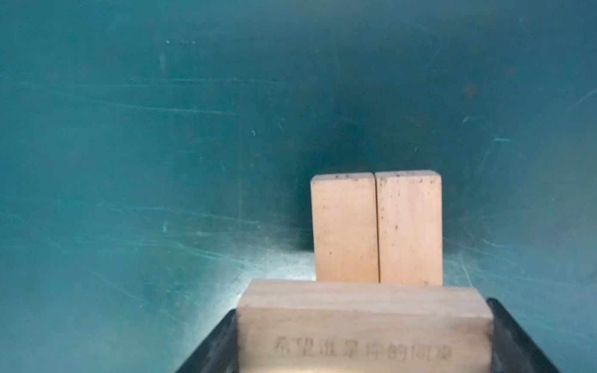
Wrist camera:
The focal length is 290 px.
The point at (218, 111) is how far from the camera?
~128 mm
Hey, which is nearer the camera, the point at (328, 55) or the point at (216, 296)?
the point at (328, 55)
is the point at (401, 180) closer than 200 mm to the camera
yes
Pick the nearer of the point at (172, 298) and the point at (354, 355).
the point at (354, 355)
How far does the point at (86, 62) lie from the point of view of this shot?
~134 mm
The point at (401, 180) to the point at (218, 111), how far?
~80 mm
